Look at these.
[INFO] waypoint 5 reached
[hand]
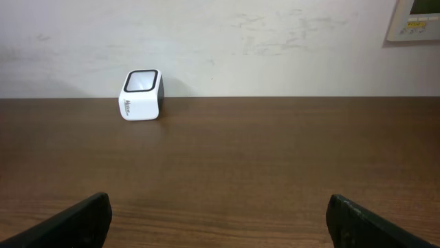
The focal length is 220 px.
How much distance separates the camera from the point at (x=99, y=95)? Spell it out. Sixty-seven centimetres
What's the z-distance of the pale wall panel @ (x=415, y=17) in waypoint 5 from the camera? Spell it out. Forty-eight centimetres
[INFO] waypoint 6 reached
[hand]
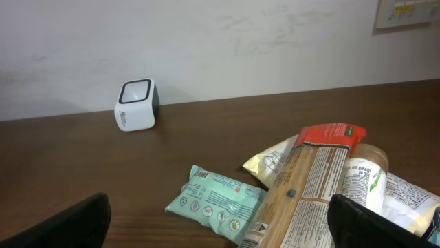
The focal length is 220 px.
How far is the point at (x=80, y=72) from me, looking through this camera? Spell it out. Sixty-three centimetres
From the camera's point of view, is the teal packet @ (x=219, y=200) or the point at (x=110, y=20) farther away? The point at (x=110, y=20)
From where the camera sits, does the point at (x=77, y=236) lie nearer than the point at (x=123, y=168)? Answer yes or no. Yes
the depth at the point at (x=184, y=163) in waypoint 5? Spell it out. Thirty-nine centimetres
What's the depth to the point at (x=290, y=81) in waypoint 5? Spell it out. Fifty-nine centimetres
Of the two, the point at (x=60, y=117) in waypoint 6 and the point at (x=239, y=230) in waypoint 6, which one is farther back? The point at (x=60, y=117) in waypoint 6
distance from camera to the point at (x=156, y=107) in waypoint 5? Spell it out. Fifty-two centimetres
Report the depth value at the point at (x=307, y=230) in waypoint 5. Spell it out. Twenty-seven centimetres
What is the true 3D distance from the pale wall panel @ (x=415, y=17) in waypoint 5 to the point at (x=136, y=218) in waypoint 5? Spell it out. Sixty-six centimetres
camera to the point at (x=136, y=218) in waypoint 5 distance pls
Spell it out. Twenty-nine centimetres
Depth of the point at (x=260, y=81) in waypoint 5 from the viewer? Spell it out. Sixty centimetres
